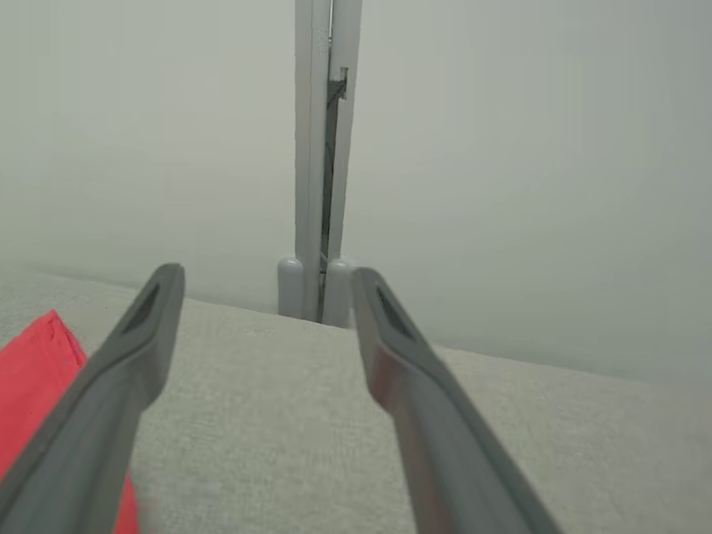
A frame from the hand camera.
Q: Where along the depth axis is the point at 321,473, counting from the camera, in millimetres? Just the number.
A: 229
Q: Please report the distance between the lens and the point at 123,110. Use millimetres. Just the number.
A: 519
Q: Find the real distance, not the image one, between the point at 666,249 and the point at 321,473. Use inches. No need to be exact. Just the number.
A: 19
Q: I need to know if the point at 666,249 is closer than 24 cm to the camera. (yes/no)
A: no
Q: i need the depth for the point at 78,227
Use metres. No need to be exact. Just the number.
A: 0.64
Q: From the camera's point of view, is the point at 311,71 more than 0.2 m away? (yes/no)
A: yes
